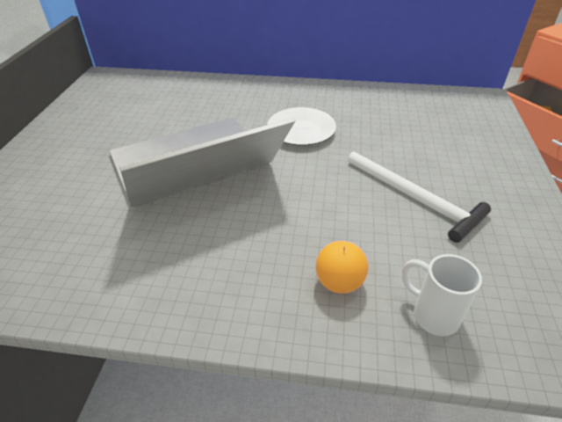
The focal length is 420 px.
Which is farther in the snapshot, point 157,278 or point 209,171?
point 209,171

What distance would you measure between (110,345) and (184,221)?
10.52 inches

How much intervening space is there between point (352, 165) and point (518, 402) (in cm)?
53.9

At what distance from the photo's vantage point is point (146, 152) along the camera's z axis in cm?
95.7

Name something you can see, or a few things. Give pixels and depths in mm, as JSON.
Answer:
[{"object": "plate", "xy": [306, 125], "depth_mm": 1052}, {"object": "hammer", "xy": [427, 199], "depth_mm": 819}, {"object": "mug", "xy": [438, 301], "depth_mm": 580}]

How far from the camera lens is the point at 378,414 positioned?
1.427m

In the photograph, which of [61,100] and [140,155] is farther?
[61,100]

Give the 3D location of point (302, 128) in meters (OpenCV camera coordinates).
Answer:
(0.053, -0.202, 1.040)

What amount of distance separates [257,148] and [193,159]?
0.136 m

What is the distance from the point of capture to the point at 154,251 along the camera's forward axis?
2.473 ft

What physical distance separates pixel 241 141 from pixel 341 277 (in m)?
0.294

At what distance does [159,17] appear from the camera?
48.81 inches

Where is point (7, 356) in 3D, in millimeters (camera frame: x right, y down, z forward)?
(-694, 369, 1072)

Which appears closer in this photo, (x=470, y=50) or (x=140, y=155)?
(x=140, y=155)

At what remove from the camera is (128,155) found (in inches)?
37.42

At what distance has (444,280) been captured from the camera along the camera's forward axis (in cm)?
64.0

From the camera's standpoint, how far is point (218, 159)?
2.564 feet

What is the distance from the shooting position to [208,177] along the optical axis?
2.806ft
